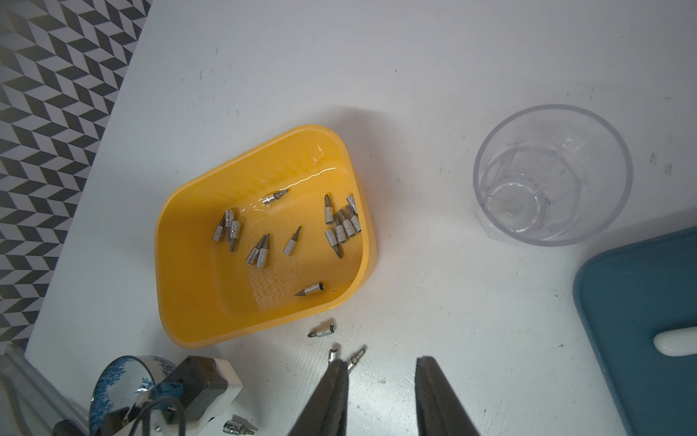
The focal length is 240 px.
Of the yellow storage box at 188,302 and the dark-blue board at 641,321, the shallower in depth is the dark-blue board.
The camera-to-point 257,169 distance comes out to 10.7 in.
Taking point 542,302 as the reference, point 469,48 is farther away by 2.0 in.
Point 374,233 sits 10.4 in from the camera.
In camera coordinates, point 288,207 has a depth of 11.8 in.
